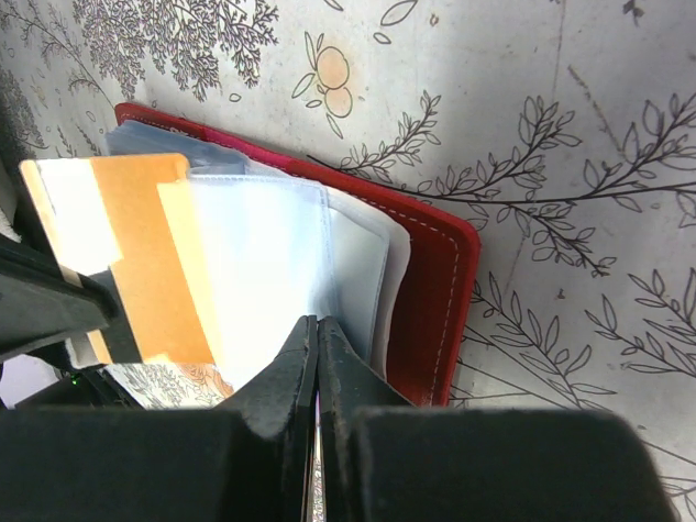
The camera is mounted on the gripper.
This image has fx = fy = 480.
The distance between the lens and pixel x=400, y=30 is 10 centimeters.
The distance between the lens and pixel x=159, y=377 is 31 centimeters.
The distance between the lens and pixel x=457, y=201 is 11 centimeters.
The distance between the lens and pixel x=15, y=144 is 31 centimeters.
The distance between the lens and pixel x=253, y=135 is 14 centimeters.
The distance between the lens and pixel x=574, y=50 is 8 centimeters.
